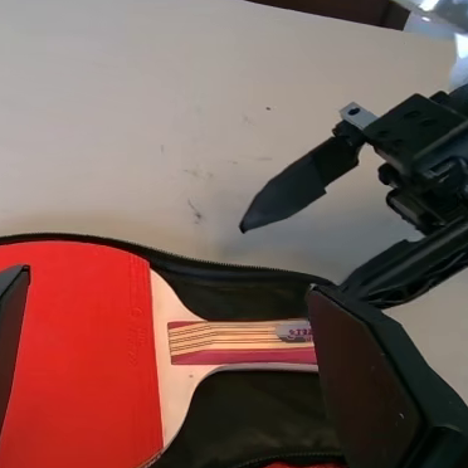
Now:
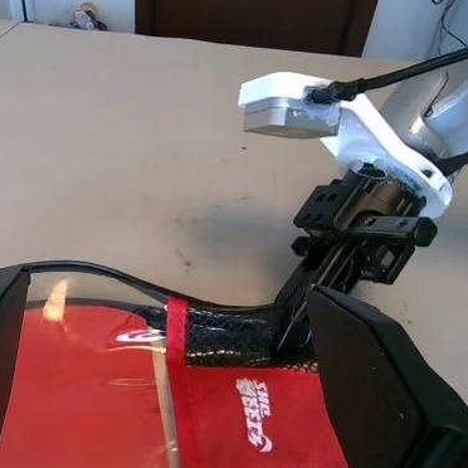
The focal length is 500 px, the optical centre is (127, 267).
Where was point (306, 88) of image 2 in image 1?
moved
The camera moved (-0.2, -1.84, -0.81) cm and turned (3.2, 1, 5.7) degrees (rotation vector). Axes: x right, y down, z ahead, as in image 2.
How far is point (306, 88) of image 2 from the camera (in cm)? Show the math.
Match in image 1: it moved, so can't triangulate
Depth ≈ 25.8 cm
